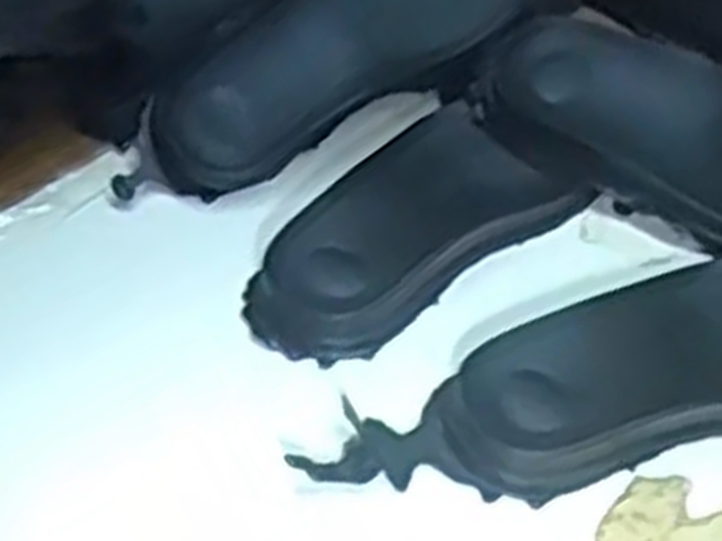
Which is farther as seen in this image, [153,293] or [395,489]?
[153,293]

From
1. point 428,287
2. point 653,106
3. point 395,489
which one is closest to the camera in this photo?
point 395,489

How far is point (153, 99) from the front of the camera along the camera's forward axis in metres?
0.60

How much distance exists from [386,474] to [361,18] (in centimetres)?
24.3

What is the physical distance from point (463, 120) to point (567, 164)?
0.183 feet

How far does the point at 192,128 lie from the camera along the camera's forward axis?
1.978 ft

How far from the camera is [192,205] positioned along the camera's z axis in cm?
60.5

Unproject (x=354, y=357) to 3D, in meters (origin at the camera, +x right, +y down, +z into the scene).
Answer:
(-0.003, 0.037, 0.539)

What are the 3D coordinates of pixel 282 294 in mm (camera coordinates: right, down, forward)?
(-35, 11, 559)

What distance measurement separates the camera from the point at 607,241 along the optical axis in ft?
1.96

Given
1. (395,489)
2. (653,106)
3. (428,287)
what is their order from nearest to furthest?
1. (395,489)
2. (428,287)
3. (653,106)

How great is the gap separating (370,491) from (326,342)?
0.253 ft

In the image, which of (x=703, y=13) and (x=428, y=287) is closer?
(x=428, y=287)

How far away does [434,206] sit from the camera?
587 mm

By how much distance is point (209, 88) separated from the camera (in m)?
0.60

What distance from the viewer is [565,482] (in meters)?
0.50

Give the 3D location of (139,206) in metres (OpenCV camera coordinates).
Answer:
(-0.106, -0.031, 0.601)

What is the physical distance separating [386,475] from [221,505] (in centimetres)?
6.6

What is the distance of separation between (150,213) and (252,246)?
5.4 centimetres

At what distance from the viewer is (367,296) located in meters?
0.55

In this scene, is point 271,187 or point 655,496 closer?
point 655,496

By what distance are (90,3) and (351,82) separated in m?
0.13

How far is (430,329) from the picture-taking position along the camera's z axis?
1.831ft
